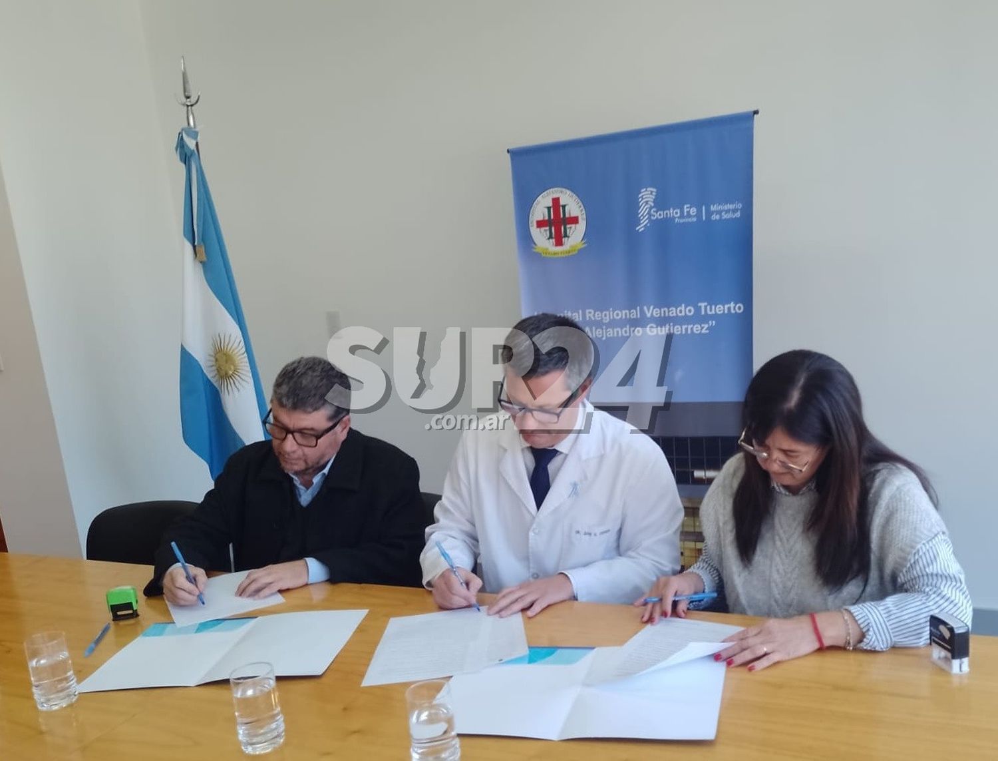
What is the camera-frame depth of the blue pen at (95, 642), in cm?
162.8
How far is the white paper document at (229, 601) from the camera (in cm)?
177.1
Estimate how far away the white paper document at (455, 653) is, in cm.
145.9
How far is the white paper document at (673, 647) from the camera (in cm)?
135.5
